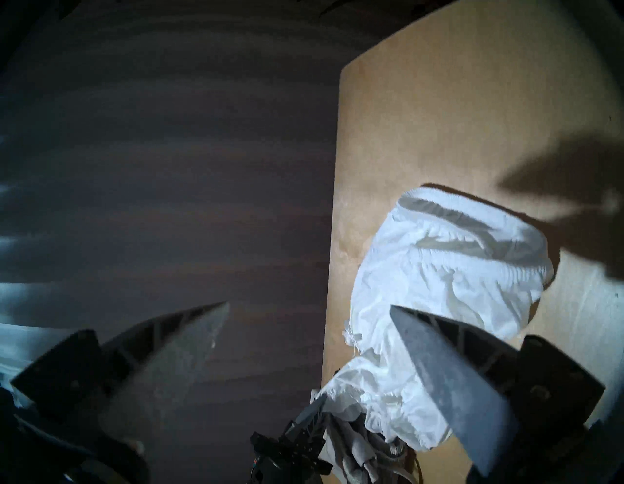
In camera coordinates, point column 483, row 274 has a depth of 15.8 cm.
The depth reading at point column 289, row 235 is 102.1 cm.
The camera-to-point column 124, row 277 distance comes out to 86.0 cm.
